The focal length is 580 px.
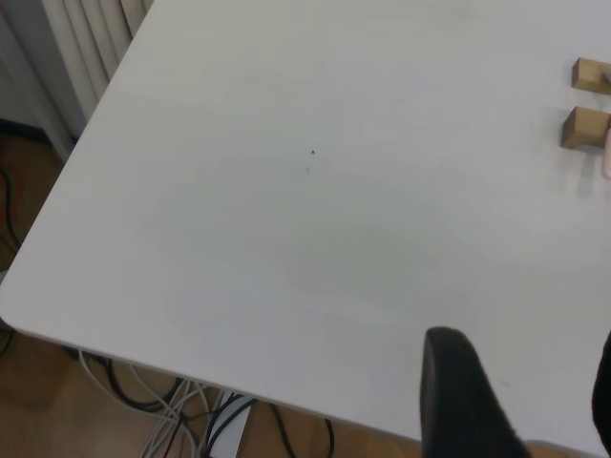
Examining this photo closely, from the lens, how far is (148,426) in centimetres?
131.5

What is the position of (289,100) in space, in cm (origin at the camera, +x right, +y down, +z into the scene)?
(-2.2, -13.5, 58.3)

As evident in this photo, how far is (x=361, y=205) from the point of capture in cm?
52.9

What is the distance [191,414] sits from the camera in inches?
51.76

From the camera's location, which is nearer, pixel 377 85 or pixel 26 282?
pixel 26 282

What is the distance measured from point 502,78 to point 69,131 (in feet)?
3.791

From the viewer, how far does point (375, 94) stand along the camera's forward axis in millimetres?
588

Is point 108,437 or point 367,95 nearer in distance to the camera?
point 367,95

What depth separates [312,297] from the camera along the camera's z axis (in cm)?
48.8

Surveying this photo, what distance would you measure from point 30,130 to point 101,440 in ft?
2.726

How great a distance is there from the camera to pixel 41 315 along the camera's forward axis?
0.477 meters

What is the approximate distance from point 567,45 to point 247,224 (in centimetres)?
39.1

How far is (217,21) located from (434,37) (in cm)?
23.2

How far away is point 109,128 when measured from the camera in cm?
56.4

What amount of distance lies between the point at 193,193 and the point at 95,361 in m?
1.005

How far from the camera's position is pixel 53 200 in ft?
1.727

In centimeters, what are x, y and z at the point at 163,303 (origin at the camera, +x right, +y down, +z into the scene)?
(-12.2, 5.6, 48.4)

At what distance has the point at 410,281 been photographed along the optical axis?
1.626ft

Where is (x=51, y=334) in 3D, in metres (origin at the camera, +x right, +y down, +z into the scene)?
(-0.207, 0.078, 0.468)

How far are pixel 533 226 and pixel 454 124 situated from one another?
12.6 centimetres

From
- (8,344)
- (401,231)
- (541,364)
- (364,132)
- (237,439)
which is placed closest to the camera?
(541,364)

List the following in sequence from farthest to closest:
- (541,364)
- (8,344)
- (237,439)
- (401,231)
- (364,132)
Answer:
(8,344) > (237,439) > (364,132) > (401,231) > (541,364)

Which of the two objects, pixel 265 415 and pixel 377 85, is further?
pixel 265 415
